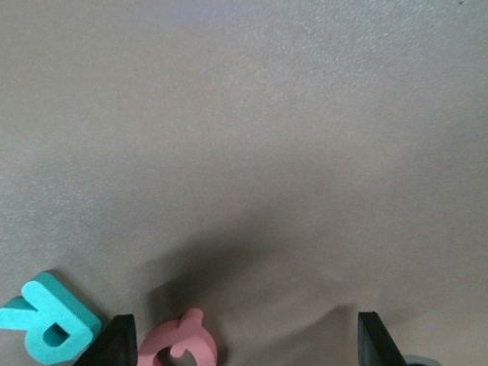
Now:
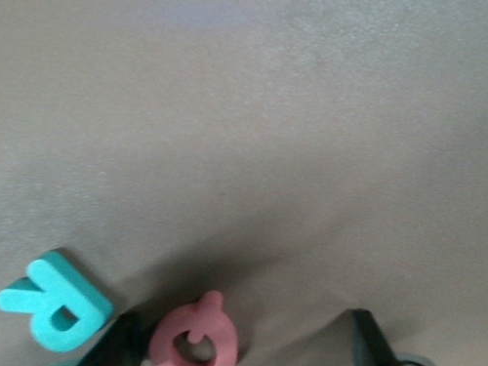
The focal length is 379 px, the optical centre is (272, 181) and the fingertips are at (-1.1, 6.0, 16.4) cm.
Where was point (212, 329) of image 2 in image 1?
[192, 344]
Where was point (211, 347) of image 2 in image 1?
[192, 361]
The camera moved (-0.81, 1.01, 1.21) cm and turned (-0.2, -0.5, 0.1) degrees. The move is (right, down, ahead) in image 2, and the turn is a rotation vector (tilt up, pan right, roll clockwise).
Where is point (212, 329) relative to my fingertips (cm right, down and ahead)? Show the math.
Same point in image 1: (192, 344)
Lens distortion: small
With the camera's turn undone = (192, 344) rotated by (0.2, 0.5, -0.1) degrees = (196, 342)
Parallax in x = 196 - 212 = -16 px
Pixels from centre = 196 - 272 = -76 px
Depth = (focal length * move right - pixels from centre * move ahead) / parallax = (379 * (-0.81) - (-76) * 1.21) / (-16) = (-306.99 - (-91.96)) / (-16) = -215.03 / (-16) = 13.4 cm
Right of the camera = (x - centre x) * depth / focal length = (212 - 272) * 13.4 / 379 = -2.1 cm
Down from the camera = (y - centre y) * depth / focal length = (329 - 181) * 13.4 / 379 = 5.2 cm
Offset = (right, down, depth) - fingertips = (-2.1, 5.2, 13.4) - (-1.1, 6.0, 16.4) = (-1.0, -0.8, -3.0) cm
Between the fingers? maybe
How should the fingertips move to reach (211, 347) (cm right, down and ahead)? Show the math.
Same point in image 1: (192, 361)
Lens distortion: small
With the camera's turn undone = (192, 361) rotated by (0.2, 0.5, -0.1) degrees = (196, 359)
Parallax in x = 196 - 211 = -15 px
Pixels from centre = 196 - 272 = -76 px
Depth = (focal length * move right - pixels from centre * move ahead) / parallax = (379 * (-0.81) - (-76) * 1.21) / (-15) = (-306.99 - (-91.96)) / (-15) = -215.03 / (-15) = 14.3 cm
Right of the camera = (x - centre x) * depth / focal length = (211 - 272) * 14.3 / 379 = -2.3 cm
Down from the camera = (y - centre y) * depth / focal length = (347 - 181) * 14.3 / 379 = 6.3 cm
Offset = (right, down, depth) - fingertips = (-2.3, 6.3, 14.3) - (-1.1, 6.0, 16.4) = (-1.2, 0.3, -2.1) cm
Between the fingers? yes
